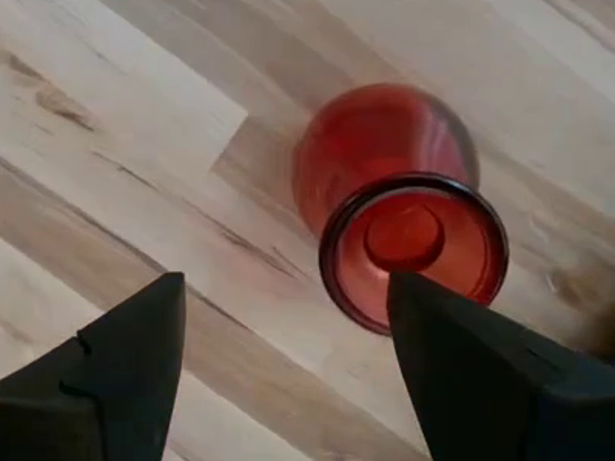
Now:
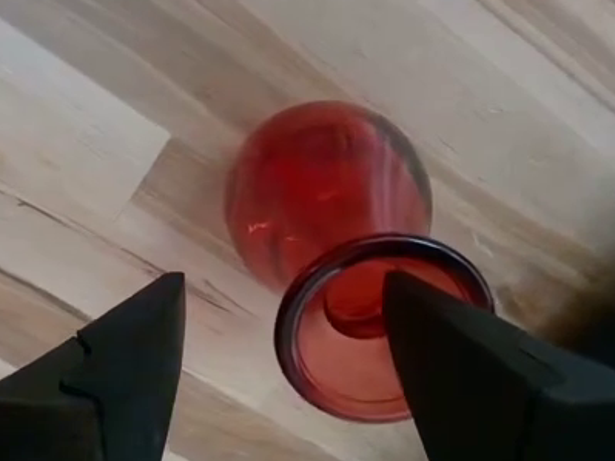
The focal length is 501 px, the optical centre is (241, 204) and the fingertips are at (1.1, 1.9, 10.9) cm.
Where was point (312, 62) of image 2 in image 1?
[378, 52]
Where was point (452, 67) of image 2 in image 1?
[509, 55]
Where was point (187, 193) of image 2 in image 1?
[260, 165]
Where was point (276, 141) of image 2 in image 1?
[338, 116]
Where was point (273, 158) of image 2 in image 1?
[334, 131]
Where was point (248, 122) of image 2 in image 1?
[317, 102]
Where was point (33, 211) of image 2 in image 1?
[129, 176]
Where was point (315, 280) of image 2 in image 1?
[348, 215]
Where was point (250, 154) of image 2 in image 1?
[315, 130]
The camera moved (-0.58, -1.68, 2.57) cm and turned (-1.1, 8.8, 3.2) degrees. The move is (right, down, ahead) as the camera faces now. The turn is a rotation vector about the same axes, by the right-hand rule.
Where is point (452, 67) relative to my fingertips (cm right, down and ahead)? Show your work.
Same point in image 1: (509, 55)
Lens distortion: small
Without the rotation = (509, 55) rotated by (1.1, -8.8, -3.2) degrees = (410, 43)
Parallax in x = 410 - 452 = -42 px
Pixels from centre = 410 - 241 = 169 px
Depth = (focal length * move right - pixels from centre * move ahead) / parallax = (501 * (-0.58) - 169 * 2.57) / (-42) = (-290.58 - 434.33) / (-42) = -724.91 / (-42) = 17.3 cm
Right of the camera = (x - centre x) * depth / focal length = (452 - 241) * 17.3 / 501 = 7.3 cm
Down from the camera = (y - centre y) * depth / focal length = (67 - 204) * 17.3 / 501 = -4.7 cm
Offset = (right, down, depth) - fingertips = (7.3, -4.7, 17.3) - (1.1, 1.9, 10.9) = (6.2, -6.6, 6.4) cm
Between the fingers? no
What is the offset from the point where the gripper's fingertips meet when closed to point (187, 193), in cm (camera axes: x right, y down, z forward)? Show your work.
Same point in image 1: (260, 165)
Lens distortion: small
Without the rotation = (260, 165) rotated by (1.1, -8.8, -3.2) degrees = (180, 156)
Parallax in y = 156 - 193 = -37 px
Pixels from centre = 156 - 204 = -48 px
Depth = (focal length * move down - pixels from centre * move ahead) / parallax = (501 * (-1.68) - (-48) * 2.57) / (-37) = (-841.68 - (-123.36)) / (-37) = -718.32 / (-37) = 19.4 cm
Right of the camera = (x - centre x) * depth / focal length = (187 - 241) * 19.4 / 501 = -2.1 cm
Down from the camera = (y - centre y) * depth / focal length = (193 - 204) * 19.4 / 501 = -0.4 cm
Offset = (right, down, depth) - fingertips = (-2.1, -0.4, 19.4) - (1.1, 1.9, 10.9) = (-3.2, -2.3, 8.5) cm
Between the fingers? no
